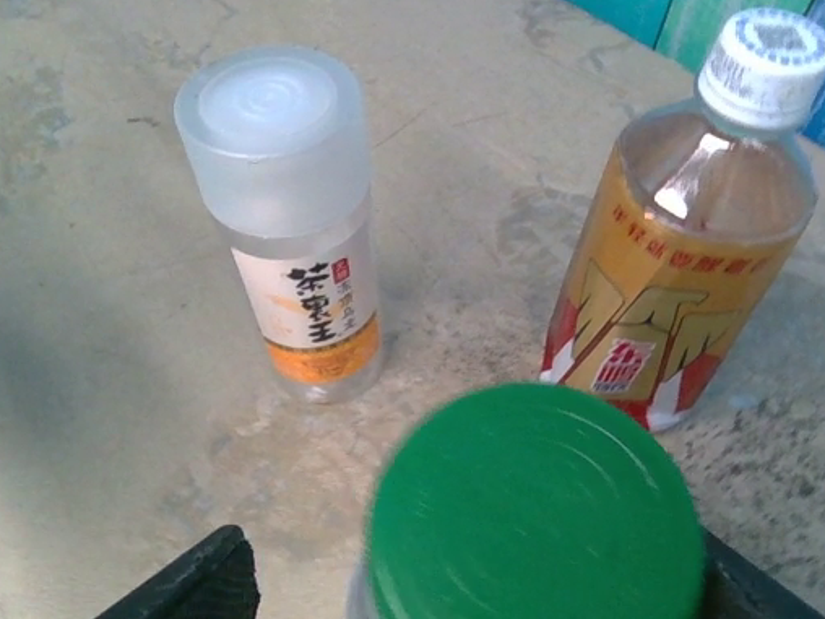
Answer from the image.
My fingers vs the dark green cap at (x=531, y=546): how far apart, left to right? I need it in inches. right 0.3
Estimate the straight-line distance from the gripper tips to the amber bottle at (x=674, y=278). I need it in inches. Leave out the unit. 5.4
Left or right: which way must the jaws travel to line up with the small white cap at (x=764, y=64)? right
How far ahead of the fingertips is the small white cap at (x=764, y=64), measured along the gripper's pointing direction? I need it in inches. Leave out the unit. 4.2
